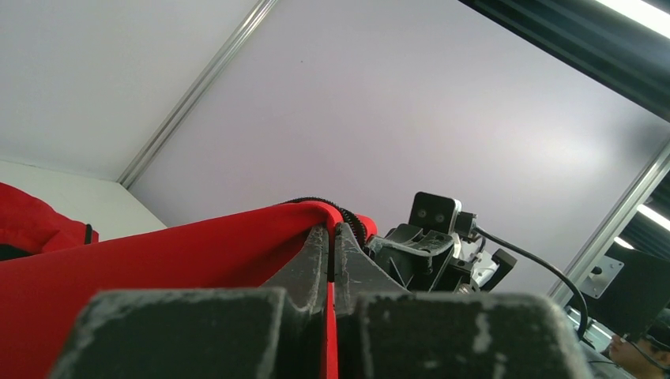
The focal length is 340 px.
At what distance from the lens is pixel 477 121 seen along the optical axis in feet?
2.727

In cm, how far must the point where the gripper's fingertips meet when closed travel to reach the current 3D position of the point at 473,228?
22.3

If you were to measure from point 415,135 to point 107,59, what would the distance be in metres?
0.694

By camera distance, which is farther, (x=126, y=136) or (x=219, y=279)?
(x=126, y=136)

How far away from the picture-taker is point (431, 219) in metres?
0.324

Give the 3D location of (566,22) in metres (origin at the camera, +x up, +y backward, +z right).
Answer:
(0.937, -1.871, 1.277)

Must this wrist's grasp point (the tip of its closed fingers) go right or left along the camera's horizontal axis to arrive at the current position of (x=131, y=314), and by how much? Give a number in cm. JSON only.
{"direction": "left", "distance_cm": 1.8}

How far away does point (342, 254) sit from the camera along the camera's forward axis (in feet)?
0.346

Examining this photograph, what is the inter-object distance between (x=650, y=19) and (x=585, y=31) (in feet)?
1.199

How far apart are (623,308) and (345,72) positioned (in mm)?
875

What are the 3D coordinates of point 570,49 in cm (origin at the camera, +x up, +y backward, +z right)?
(80.7, -191.7, 133.1)

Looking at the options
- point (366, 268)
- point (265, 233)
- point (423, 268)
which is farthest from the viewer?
point (423, 268)

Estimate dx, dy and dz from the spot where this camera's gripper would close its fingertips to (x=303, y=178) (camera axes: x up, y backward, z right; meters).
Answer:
(0.048, -0.722, -0.083)

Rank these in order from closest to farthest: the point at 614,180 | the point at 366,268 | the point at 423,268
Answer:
1. the point at 366,268
2. the point at 423,268
3. the point at 614,180

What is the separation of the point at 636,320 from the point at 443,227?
0.760m

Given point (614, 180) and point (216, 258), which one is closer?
point (216, 258)

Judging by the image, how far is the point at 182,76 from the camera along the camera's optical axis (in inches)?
34.22

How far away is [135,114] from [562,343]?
963 millimetres

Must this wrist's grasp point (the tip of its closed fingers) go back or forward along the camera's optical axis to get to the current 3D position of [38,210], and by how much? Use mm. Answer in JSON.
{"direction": "forward", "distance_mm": 313}

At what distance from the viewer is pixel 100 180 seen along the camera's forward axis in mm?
823

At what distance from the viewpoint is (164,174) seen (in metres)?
0.923

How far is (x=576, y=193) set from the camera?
779 millimetres

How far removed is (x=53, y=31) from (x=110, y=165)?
0.357 metres

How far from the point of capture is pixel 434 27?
878 mm

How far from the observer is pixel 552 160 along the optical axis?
2.608 ft

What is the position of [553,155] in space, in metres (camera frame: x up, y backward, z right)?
(0.084, -0.796, 0.512)

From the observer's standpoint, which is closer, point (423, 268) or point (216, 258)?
point (216, 258)
